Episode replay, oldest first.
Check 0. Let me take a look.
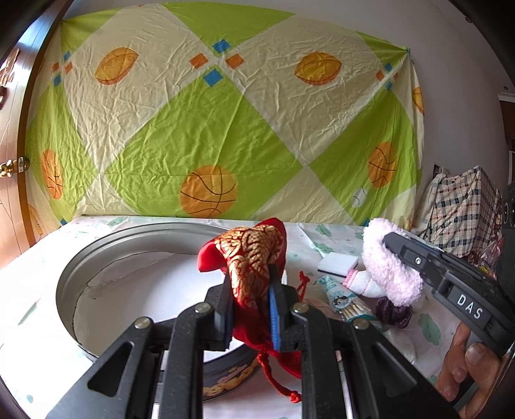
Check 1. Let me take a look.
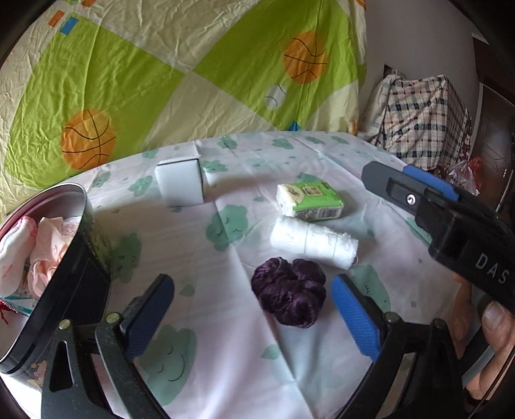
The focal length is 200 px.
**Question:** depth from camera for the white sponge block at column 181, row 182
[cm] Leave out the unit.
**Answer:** 21.7

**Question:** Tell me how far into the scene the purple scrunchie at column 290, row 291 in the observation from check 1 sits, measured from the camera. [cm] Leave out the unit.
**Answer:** 11.8

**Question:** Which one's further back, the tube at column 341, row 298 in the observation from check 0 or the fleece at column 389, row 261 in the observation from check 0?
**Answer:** tube

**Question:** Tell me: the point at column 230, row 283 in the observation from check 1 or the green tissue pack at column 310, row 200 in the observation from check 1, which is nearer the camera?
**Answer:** point at column 230, row 283 in the observation from check 1

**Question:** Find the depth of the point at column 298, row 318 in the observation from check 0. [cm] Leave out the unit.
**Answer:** 7.3

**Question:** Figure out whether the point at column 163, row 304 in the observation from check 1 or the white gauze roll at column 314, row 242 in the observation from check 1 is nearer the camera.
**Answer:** point at column 163, row 304 in the observation from check 1

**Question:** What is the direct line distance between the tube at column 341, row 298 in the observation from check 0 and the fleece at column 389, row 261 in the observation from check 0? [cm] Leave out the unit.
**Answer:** 10.9

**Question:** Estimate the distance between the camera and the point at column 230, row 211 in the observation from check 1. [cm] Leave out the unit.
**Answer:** 22.8

